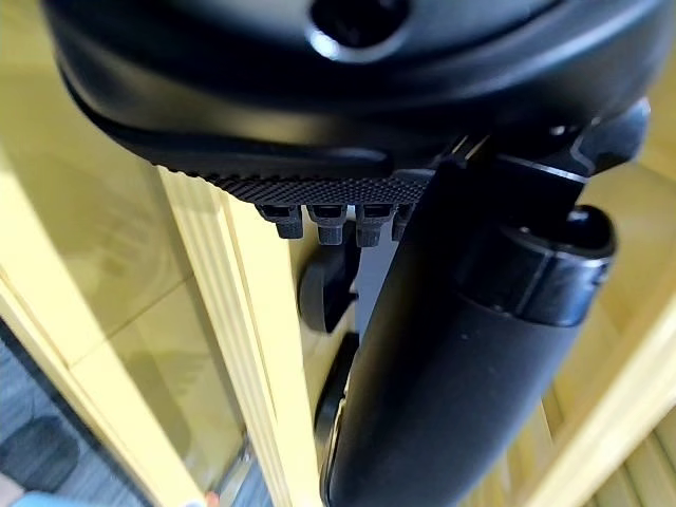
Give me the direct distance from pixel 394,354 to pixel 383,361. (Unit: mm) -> Just about 4 millimetres.
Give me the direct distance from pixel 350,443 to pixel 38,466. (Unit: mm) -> Just about 1007 millimetres.
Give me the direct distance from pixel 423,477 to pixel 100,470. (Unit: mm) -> Just about 1141 millimetres.
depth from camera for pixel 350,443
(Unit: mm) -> The camera is 85 millimetres from pixel 350,443.
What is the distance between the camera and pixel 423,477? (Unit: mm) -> I'd estimate 77 millimetres.
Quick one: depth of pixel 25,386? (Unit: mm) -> Pixel 25,386 sits about 656 millimetres away.
